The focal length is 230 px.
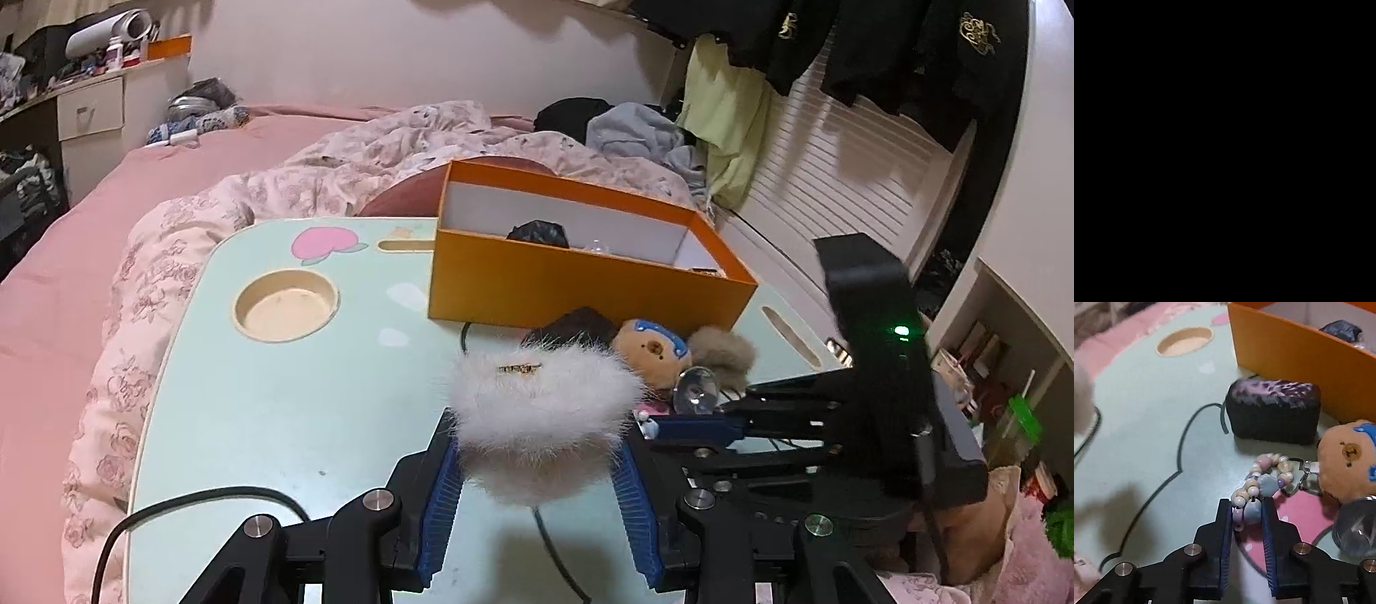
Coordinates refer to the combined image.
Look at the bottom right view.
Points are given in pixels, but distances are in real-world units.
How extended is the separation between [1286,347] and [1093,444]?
0.189 metres

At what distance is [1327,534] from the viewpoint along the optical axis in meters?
0.116

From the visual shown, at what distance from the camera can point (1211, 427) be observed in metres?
0.181

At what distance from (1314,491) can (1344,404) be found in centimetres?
6.5

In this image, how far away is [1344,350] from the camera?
0.109 metres

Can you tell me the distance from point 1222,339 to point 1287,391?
0.567 feet

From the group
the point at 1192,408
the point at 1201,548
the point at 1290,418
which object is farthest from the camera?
the point at 1192,408

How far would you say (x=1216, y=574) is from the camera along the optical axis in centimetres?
7.0

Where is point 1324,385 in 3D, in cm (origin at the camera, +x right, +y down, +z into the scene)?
(7.0, -4.7, 14.4)

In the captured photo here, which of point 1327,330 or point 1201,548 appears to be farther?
point 1327,330

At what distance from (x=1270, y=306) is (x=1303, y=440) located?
145 millimetres

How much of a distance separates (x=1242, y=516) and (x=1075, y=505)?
0.139 m

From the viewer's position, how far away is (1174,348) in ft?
0.887

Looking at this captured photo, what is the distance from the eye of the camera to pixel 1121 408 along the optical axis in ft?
0.703

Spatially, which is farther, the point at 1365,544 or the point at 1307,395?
the point at 1307,395

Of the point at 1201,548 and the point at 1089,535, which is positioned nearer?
the point at 1201,548

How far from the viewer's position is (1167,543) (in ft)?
0.437

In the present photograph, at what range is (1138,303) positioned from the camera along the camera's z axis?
1235mm

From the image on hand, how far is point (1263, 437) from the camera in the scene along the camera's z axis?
0.160 m

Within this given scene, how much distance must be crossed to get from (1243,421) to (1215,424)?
35mm

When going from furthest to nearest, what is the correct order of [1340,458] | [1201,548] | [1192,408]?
1. [1192,408]
2. [1340,458]
3. [1201,548]

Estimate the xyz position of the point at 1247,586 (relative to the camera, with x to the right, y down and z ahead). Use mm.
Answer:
(11, 76, 112)

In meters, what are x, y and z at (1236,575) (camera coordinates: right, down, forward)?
(0.005, 0.070, 0.117)
